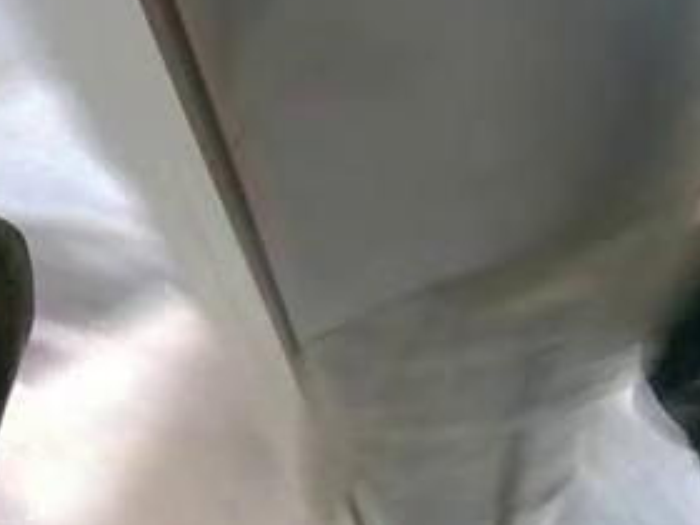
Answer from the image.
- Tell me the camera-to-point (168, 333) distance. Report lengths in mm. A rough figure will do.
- roughly 873 mm
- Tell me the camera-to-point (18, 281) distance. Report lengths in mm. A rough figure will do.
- roughly 104 mm
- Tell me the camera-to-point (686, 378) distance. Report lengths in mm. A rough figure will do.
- roughly 95 mm
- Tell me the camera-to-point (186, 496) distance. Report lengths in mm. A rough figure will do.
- roughly 819 mm
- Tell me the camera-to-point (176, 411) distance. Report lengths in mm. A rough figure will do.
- roughly 846 mm
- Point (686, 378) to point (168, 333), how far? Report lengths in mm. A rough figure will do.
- roughly 802 mm
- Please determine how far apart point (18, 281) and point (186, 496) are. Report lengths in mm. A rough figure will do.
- roughly 744 mm
